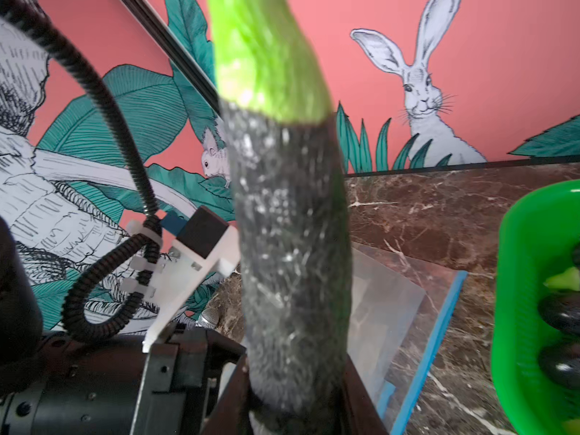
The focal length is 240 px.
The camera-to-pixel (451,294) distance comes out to 14.2 inches.
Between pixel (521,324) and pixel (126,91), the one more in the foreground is pixel (521,324).
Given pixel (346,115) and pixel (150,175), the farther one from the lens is pixel (150,175).
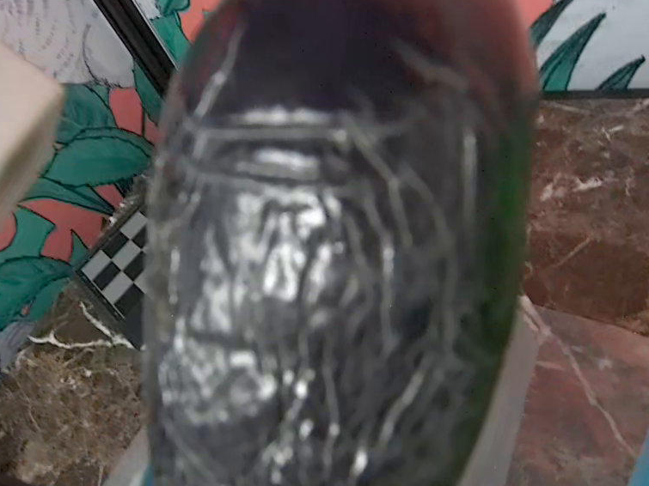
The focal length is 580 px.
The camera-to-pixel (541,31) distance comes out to 20.5 inches.
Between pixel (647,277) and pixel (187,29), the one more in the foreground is pixel (647,277).
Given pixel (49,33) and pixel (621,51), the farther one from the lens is pixel (49,33).
